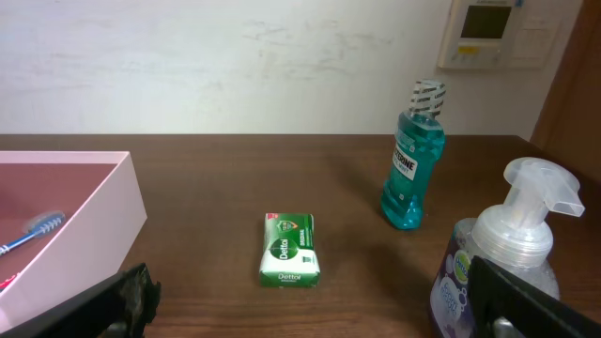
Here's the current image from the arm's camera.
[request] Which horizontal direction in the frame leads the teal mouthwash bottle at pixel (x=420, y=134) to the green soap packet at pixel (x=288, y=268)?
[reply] left
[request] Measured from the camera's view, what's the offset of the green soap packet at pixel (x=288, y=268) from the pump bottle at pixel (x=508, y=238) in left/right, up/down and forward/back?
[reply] left 14.3 cm / down 5.0 cm / forward 9.3 cm
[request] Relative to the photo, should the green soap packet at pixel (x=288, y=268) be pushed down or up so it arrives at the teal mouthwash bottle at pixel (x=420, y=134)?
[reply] up
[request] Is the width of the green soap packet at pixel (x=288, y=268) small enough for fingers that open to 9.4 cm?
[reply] yes
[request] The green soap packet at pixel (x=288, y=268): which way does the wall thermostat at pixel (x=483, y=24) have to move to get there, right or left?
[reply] left
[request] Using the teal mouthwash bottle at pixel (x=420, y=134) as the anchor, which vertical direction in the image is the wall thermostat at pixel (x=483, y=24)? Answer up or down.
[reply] up
